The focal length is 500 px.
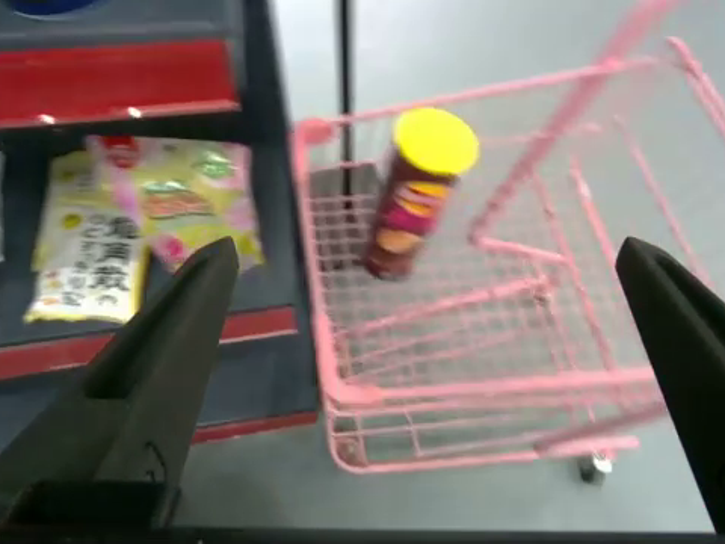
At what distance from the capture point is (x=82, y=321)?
25.81 inches

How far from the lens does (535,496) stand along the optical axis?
1.02 metres

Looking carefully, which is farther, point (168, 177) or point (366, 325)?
point (366, 325)

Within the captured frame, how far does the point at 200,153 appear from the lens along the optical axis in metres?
0.55

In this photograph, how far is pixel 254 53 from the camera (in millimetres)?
685

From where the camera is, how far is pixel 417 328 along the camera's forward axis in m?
1.19

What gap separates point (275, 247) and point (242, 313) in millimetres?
105

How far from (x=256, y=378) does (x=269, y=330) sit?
0.39 meters

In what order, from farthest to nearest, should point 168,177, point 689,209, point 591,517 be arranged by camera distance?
point 689,209, point 591,517, point 168,177

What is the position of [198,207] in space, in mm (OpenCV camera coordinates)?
(-187, -73, 582)

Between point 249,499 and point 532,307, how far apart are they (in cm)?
75.1

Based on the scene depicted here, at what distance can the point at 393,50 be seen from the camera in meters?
1.60

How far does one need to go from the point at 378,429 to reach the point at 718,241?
1104 mm

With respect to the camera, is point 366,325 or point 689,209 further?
point 689,209

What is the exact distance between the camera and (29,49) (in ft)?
0.93

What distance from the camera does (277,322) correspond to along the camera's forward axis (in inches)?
26.71

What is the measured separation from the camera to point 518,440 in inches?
41.29

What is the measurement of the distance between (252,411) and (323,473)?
199 millimetres

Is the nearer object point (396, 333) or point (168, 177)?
point (168, 177)

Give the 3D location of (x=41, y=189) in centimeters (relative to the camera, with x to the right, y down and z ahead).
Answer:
(-46.1, -11.8, 74.0)

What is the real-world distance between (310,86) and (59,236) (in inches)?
37.26

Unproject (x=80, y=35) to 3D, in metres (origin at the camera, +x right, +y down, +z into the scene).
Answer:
(-0.156, -0.131, 0.284)

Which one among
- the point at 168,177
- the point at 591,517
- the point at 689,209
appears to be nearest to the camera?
the point at 168,177
